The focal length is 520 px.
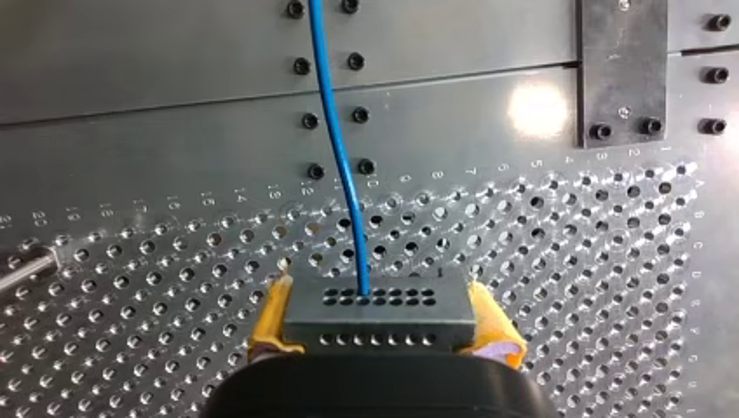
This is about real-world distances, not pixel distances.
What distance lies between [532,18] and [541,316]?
184 mm

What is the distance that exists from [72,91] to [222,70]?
8.5cm

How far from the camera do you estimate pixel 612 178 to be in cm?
32.5

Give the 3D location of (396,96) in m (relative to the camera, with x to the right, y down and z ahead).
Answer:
(0.015, -0.075, 0.308)

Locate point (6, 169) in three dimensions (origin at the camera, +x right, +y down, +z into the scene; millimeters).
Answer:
(-213, -31, 307)

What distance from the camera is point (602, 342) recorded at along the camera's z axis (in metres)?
0.351

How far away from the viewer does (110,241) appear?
1.048 feet

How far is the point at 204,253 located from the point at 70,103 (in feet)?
0.371

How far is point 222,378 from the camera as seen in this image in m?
0.344

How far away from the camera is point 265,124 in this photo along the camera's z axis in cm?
30.8

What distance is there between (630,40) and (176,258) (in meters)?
0.297

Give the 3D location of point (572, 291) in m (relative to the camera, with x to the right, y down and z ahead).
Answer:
(0.131, 0.044, 0.342)

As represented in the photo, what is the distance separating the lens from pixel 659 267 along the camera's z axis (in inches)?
13.37

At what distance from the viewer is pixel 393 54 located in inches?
11.90

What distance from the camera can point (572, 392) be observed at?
357mm

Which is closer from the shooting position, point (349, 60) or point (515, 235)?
point (349, 60)

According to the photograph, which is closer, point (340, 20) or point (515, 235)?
point (340, 20)

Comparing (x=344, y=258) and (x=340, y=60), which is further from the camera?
(x=344, y=258)

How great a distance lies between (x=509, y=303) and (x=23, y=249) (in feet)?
0.994

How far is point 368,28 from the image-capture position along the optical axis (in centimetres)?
29.8

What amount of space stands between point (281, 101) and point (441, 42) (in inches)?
3.88
